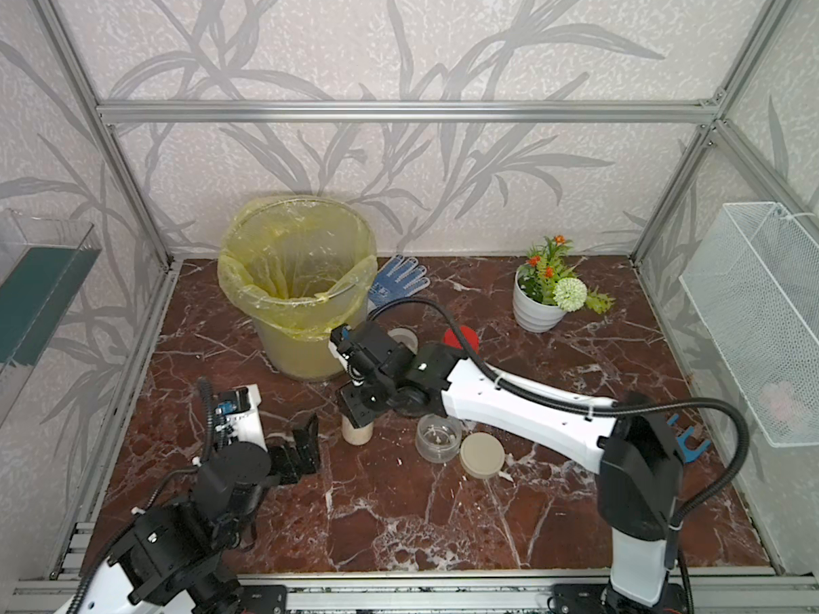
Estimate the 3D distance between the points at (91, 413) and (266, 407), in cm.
34.6
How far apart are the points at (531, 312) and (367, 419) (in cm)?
46.0
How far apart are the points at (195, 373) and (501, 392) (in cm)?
70.7
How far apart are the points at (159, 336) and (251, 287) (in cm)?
41.3
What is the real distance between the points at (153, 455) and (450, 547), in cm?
55.3
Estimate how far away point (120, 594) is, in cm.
48.8
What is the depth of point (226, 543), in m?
0.567
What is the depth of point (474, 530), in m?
0.833
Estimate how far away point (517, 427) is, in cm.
53.6
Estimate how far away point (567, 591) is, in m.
0.769
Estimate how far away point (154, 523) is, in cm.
52.6
